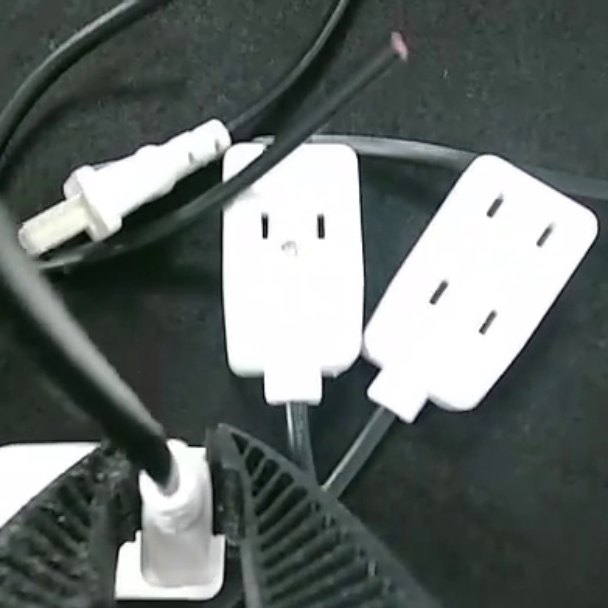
What distance is the white plug at column 495, row 257 from the camera at, in cm? No need to be exact. approximately 15 centimeters
To grasp the white plug at column 495, row 257, what opening width is needed, in cm? No need to be exact. approximately 3 centimeters
how long is the thing, the white plug at column 495, row 257
Report lengths in cm. No need to be exact. approximately 6 centimeters
